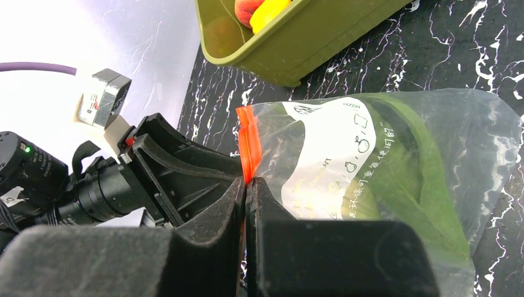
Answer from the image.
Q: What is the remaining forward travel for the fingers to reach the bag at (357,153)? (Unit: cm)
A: 3.2 cm
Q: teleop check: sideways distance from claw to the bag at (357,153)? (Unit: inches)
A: right: 2.9 in
